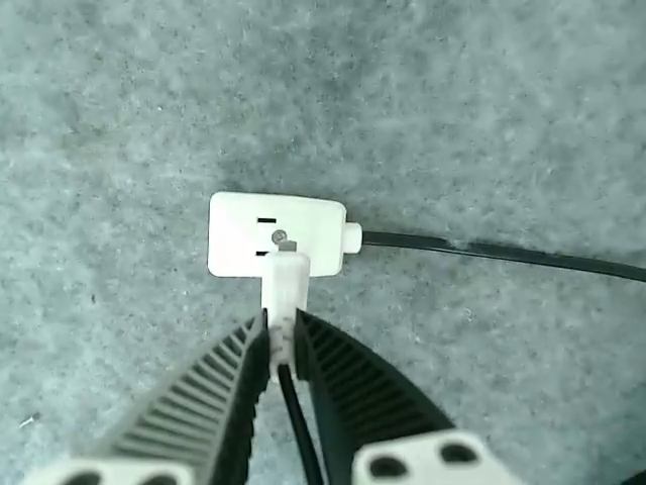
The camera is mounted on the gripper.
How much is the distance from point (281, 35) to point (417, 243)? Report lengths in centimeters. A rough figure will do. About 9 cm.
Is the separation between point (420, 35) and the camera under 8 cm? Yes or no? No.
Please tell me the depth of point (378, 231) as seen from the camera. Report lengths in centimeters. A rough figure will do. About 18 cm.
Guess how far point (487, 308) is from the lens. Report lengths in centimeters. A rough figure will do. About 18 cm.
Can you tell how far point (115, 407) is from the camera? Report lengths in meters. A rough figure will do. About 0.19 m.
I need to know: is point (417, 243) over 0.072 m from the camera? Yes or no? Yes.
